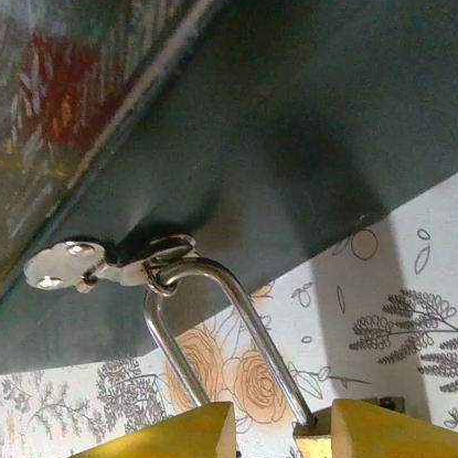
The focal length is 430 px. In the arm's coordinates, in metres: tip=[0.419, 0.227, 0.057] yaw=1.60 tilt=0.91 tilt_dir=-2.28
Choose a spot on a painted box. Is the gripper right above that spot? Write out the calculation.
Painted box: pixel (363, 104)
Where the gripper would land: (382, 394)
Gap right in the picture ≈ 0.031 m, after correcting for the viewing angle (in raw pixels, the point is left of the landing spot)
Gap up in the picture ≈ 0.057 m
Picture right, in the arm's axes = (cos(yaw), sin(yaw)) = (cos(1.60), sin(1.60)) = (-0.029, 1.000)
Picture up, in the arm's axes = (-sin(yaw), cos(yaw)) = (-1.000, -0.029)
Move = gap right × picture right + gap up × picture up = 0.031 × (-0.029, 1.000) + 0.057 × (-1.000, -0.029) = (-0.058, 0.029) m
Goal = tip + move = (0.419, 0.227) + (-0.058, 0.029) = (0.361, 0.256) m
Distance to move = √((-0.058)² + 0.029²) = 0.065 m
Lined up (within 0.02 m)? 0.065 ≥ 0.02, so no
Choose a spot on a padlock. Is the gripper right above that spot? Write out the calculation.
Padlock: pixel (310, 443)
Where the gripper would land: (382, 394)
Gap right in the picture ≈ -0.006 m
Gap up in the picture ≈ -0.010 m
Picture right, in the arm's axes = (cos(yaw), sin(yaw)) = (cos(1.60), sin(1.60)) = (-0.029, 1.000)
Picture up, in the arm's axes = (-sin(yaw), cos(yaw)) = (-1.000, -0.029)
Move = gap right × picture right + gap up × picture up = -0.006 × (-0.029, 1.000) + (-0.010) × (-1.000, -0.029) = (0.010, -0.006) m
Goal = tip + move = (0.419, 0.227) + (0.010, -0.006) = (0.429, 0.221) m
Distance to move = √(0.010² + (-0.006)²) = 0.012 m
Lined up (within 0.02 m)? 0.012 < 0.02, so yes
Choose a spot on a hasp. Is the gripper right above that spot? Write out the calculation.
Hasp: pixel (148, 264)
Where the gripper would land: (382, 394)
Gap right in the picture ≈ -0.020 m
Gap up in the picture ≈ 0.035 m
Picture right, in the arm's axes = (cos(yaw), sin(yaw)) = (cos(1.60), sin(1.60)) = (-0.029, 1.000)
Picture up, in the arm's axes = (-sin(yaw), cos(yaw)) = (-1.000, -0.029)
Move = gap right × picture right + gap up × picture up = -0.020 × (-0.029, 1.000) + 0.035 × (-1.000, -0.029) = (-0.034, -0.021) m
Goal = tip + move = (0.419, 0.227) + (-0.034, -0.021) = (0.385, 0.206) m
Distance to move = √((-0.034)² + (-0.021)²) = 0.040 m
Lined up (within 0.02 m)? 0.040 ≥ 0.02, so no
